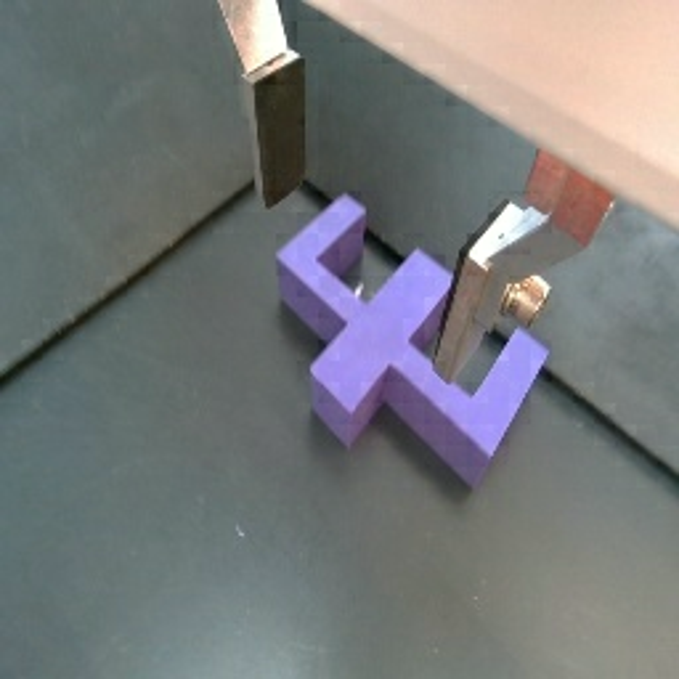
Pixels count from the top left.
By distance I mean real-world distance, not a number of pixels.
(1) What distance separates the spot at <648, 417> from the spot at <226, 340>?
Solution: Somewhere around 9.9 in.
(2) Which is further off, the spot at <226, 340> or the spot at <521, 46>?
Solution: The spot at <226, 340>, I'd say.
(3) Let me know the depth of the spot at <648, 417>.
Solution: The depth is 9.1 in.
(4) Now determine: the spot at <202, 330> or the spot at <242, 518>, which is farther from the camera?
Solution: I think the spot at <202, 330>.
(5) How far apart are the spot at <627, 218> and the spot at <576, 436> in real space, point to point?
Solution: Approximately 3.9 in.
